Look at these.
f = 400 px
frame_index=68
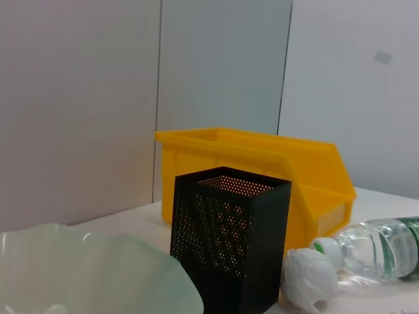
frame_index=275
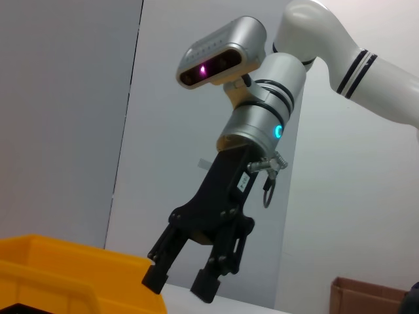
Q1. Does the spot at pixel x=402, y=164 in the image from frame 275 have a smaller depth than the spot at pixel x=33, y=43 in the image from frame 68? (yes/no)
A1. no

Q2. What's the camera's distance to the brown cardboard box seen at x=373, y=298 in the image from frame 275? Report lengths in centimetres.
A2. 230.9

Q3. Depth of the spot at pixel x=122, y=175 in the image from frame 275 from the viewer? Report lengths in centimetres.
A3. 91.5

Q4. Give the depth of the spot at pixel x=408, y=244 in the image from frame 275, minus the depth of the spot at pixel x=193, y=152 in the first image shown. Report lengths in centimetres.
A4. 210.9

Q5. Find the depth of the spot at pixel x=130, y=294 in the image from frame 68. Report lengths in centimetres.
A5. 31.1

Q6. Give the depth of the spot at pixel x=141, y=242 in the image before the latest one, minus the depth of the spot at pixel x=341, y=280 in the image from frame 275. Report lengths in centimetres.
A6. -221.5

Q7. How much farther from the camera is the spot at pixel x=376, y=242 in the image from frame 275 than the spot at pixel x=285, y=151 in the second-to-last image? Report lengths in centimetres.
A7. 205.9

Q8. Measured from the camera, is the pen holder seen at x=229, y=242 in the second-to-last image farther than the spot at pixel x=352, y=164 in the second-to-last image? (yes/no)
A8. no

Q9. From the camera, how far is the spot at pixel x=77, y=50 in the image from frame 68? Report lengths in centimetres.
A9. 45.8

